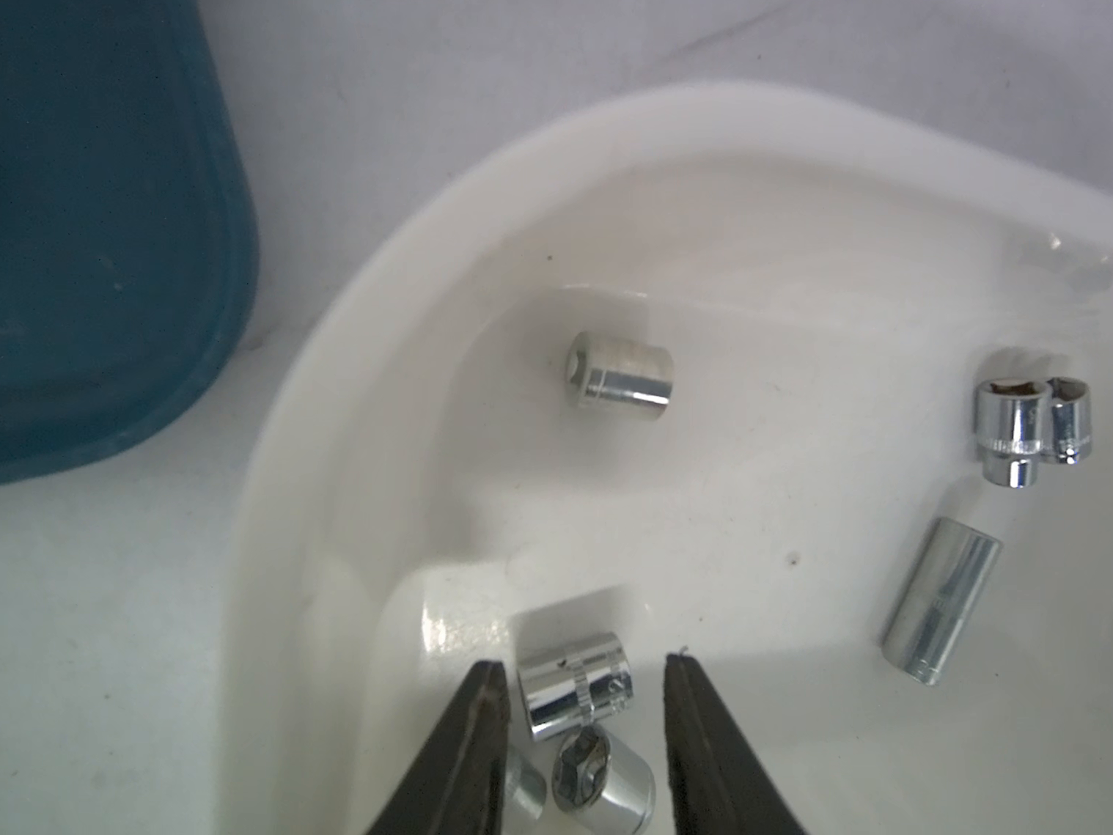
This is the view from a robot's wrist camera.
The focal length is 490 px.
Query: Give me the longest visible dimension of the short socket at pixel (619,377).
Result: 2.5 cm
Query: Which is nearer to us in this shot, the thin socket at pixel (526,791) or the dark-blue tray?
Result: The dark-blue tray
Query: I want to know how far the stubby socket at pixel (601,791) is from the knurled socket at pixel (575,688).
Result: 2.6 cm
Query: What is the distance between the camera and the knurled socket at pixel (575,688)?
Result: 12.1 cm
